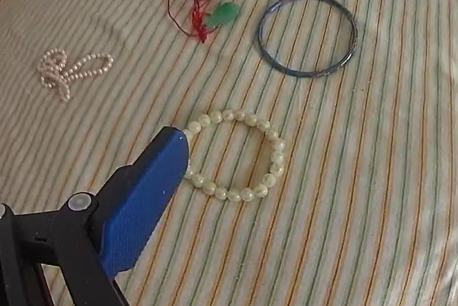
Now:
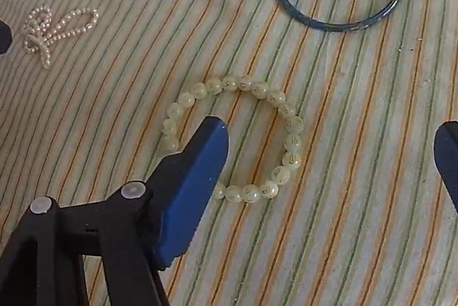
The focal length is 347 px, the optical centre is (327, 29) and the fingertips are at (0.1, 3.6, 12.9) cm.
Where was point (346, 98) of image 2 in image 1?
[315, 124]
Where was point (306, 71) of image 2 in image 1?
[285, 105]
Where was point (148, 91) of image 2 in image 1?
[161, 121]
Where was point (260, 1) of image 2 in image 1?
[247, 54]
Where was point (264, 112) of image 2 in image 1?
[255, 136]
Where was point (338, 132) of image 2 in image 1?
[310, 149]
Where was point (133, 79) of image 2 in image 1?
[148, 112]
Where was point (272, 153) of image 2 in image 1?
[262, 164]
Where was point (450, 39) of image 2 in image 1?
[392, 81]
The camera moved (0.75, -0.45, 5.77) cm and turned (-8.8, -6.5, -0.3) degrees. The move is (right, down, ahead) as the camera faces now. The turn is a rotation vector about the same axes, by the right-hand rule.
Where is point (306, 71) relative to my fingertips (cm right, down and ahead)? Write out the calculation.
In image 1: (285, 105)
Lens distortion: too large to triangulate
Estimated depth ≈ 15.7 cm
Right of the camera = (x − centre x) × depth / focal length = (306 − 327) × 15.7 / 347 = -1.0 cm
Down from the camera = (y − centre y) × depth / focal length = (71 − 29) × 15.7 / 347 = 1.9 cm
Offset = (right, down, depth) − fingertips = (-1.0, 1.9, 15.7) − (0.1, 3.6, 12.9) = (-1.1, -1.7, 2.8) cm
Between the fingers? no
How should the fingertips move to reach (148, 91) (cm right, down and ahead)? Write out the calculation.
In image 1: (161, 121)
Lens distortion: large, but it mostly cancels out here
With the camera's turn undone = (161, 121) rotated by (8.8, 6.5, 0.3) degrees = (211, 62)
Disparity in x = 211 − 148 = 63 px
Pixels from centre = 211 − 327 = -116 px
Depth = (focal length × move right − pixels from centre × move ahead) / disparity = (347 × 0.75 − (-116) × 5.77) / 63 = (260.25 − (-669.32)) / 63 = 929.57 / 63 = 14.8 cm
Right of the camera ≈ -8.6 cm
Down from the camera ≈ 2.9 cm
Offset = (right, down, depth) − fingertips = (-8.6, 2.9, 14.8) − (0.1, 3.6, 12.9) = (-8.7, -0.7, 1.9) cm
Between the fingers? no
